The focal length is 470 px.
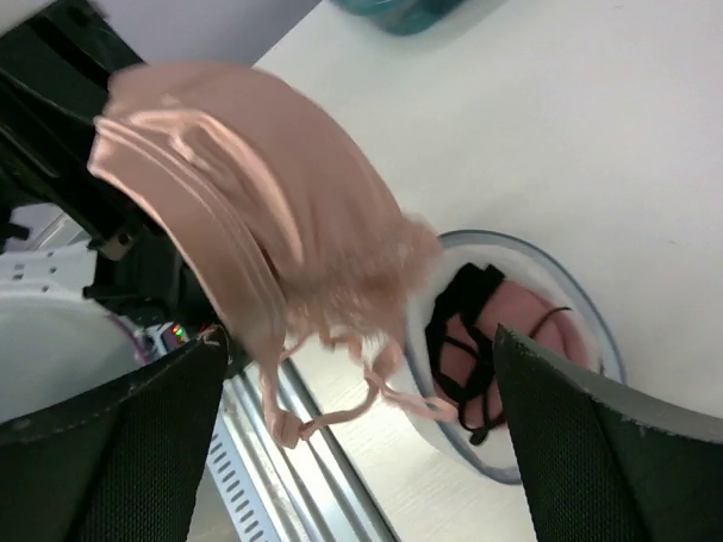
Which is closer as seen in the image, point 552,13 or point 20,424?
point 20,424

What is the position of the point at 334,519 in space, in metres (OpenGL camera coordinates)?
(-0.026, -0.233, -0.434)

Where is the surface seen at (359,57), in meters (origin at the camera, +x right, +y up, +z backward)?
(-0.003, 0.272, -0.591)

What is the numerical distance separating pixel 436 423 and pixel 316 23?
562mm

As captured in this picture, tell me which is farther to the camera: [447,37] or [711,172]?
[447,37]

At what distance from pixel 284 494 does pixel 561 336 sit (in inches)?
11.97

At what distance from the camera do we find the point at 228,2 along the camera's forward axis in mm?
633

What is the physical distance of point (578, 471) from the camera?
0.091 metres

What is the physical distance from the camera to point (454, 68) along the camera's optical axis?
531 millimetres

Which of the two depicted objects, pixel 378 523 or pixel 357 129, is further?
pixel 357 129

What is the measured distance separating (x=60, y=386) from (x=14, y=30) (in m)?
0.571

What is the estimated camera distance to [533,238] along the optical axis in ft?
1.442

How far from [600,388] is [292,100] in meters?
0.128

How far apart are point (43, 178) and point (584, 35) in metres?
0.512

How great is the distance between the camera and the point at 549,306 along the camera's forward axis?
37.7 cm

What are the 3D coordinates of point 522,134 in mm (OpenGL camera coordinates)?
(165, 141, -476)

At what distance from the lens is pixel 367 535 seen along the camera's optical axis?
419mm

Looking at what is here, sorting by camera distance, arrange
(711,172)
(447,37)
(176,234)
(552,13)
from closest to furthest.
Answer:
(176,234) < (711,172) < (552,13) < (447,37)

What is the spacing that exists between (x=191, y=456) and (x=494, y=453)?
0.862 ft

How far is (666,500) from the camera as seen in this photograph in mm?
65

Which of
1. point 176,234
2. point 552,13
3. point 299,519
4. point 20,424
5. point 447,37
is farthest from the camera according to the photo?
point 447,37

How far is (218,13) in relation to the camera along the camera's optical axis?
0.638 metres

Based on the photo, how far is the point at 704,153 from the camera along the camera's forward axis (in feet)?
1.328
